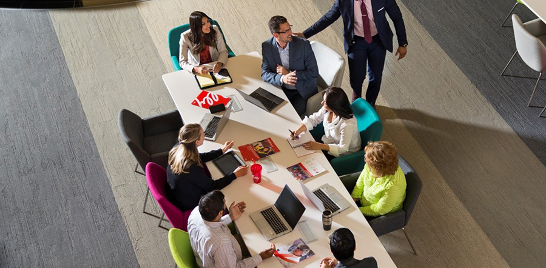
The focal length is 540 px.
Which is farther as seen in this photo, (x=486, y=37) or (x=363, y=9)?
(x=486, y=37)

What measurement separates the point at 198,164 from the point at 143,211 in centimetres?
130

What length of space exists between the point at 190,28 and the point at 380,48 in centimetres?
196

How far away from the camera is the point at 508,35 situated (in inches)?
278

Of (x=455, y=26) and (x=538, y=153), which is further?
(x=455, y=26)

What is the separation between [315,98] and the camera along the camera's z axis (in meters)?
5.23

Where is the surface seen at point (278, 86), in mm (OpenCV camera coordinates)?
(51, -467, 5301)

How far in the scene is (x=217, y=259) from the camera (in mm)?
3766

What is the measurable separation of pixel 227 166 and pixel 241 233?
0.70 metres

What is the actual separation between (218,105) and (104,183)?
1510 millimetres

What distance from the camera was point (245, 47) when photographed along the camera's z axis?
6973mm

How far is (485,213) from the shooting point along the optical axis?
5.22 meters

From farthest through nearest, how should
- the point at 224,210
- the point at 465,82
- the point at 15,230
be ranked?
the point at 465,82, the point at 15,230, the point at 224,210

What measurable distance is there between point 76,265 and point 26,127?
78.3 inches

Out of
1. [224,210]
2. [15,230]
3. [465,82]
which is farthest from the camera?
[465,82]

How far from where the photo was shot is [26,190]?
5.46 metres

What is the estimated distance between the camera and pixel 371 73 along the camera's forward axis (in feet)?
19.2

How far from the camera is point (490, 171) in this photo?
5578 mm

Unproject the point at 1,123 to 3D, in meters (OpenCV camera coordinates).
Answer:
(-3.07, -0.12, 6.11)

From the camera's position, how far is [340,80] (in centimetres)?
533

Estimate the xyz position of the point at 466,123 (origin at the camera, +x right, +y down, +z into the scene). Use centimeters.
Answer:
(217, -11, 606)

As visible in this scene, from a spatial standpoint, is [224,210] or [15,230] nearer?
[224,210]

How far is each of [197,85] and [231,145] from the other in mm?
949
